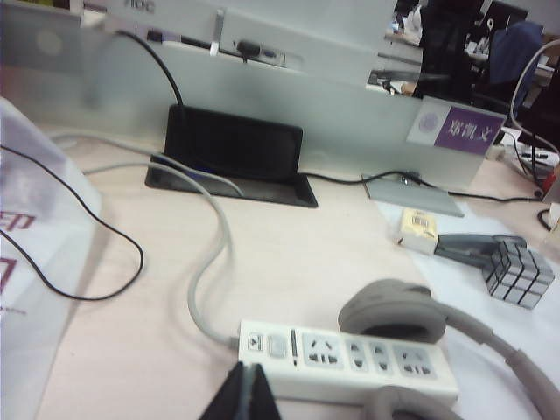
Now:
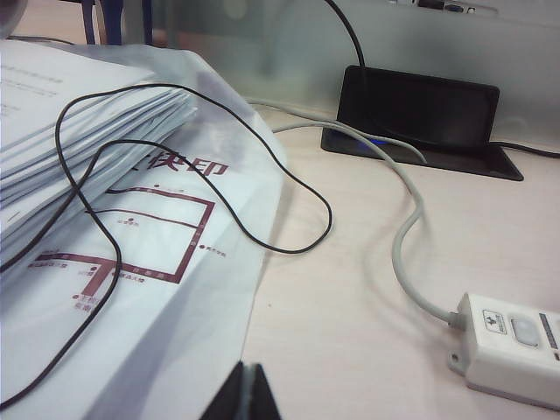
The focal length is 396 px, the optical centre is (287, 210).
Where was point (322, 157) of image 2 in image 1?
[144, 195]
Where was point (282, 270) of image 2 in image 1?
[89, 318]
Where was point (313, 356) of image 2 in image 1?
[109, 395]
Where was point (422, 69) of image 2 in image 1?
[239, 110]
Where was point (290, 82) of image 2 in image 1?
[116, 116]
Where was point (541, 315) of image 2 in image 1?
[291, 331]
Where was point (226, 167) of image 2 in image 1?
[32, 219]
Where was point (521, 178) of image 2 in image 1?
[316, 205]
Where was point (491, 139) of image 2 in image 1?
[299, 170]
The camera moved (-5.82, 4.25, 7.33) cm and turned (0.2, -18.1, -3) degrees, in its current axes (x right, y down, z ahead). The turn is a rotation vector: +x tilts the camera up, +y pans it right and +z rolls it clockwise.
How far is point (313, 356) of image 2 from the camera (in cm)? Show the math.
Match in image 1: (109, 395)
Lens distortion: small
Without the rotation = (109, 395) rotated by (-0.2, 18.1, 3) degrees = (236, 375)
Parallax in x = 236 - 313 = -77 px
Pixels from centre = 236 - 287 = -51 px
Depth = (focal length · move right - pixels from centre · move ahead) / parallax = (396 · (-5.82) - (-51) · 7.33) / (-77) = (-2304.72 - (-373.83)) / (-77) = -1930.89 / (-77) = 25.1 cm
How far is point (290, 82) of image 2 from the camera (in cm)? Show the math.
Match in image 1: (116, 116)
Lens distortion: small
Without the rotation = (116, 116) rotated by (-0.2, 18.1, 3) degrees = (255, 120)
Parallax in y = 120 - 82 = 38 px
Pixels from centre = 120 - 210 = -90 px
Depth = (focal length · move down - pixels from centre · move ahead) / parallax = (396 · 4.25 - (-90) · 7.33) / 38 = (1683 - (-659.7)) / 38 = 2342.7 / 38 = 61.6 cm
